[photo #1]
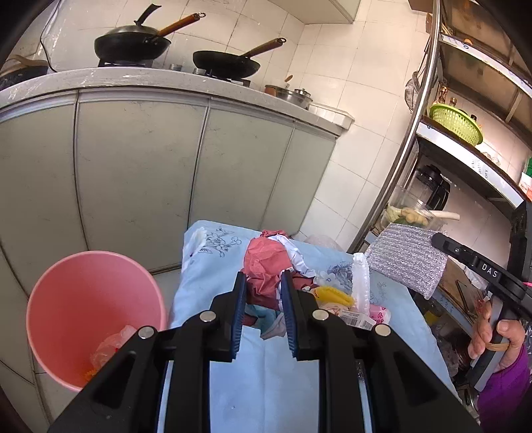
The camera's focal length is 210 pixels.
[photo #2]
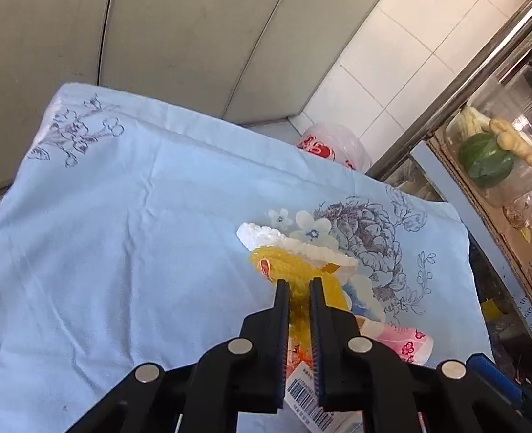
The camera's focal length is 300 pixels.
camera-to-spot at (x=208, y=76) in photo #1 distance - 64.2 cm.
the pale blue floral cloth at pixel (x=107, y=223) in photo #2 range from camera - 19.5 cm.
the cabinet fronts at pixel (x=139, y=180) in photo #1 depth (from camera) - 52.2 cm.
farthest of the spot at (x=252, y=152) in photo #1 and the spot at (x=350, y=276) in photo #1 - The spot at (x=252, y=152) in photo #1.
